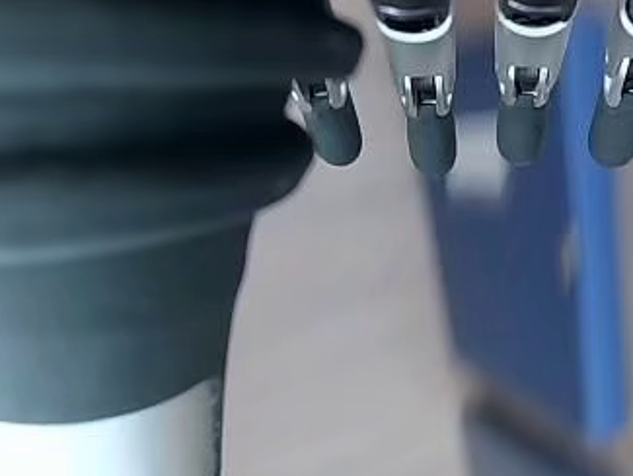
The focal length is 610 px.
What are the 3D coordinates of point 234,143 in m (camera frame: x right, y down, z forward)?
(-0.008, -0.009, 0.061)

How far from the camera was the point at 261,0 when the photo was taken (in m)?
0.06

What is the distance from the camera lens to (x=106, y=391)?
0.07 metres

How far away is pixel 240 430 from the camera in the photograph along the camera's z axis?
0.47 meters

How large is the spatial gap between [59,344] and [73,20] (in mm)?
28

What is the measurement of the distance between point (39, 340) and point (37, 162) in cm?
1.7

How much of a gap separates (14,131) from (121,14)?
12 mm

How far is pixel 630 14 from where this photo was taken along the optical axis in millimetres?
124

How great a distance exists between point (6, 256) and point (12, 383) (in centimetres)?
1.5

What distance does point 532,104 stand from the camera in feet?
0.56

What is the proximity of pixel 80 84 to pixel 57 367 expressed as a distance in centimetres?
2.7

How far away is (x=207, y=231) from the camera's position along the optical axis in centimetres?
6.1

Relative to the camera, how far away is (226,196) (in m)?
0.06

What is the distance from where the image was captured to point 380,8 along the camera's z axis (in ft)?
0.44

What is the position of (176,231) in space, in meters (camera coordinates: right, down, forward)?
(-0.013, 0.000, 0.059)

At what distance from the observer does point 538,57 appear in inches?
5.86

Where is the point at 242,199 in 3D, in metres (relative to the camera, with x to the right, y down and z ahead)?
(-0.007, -0.004, 0.063)
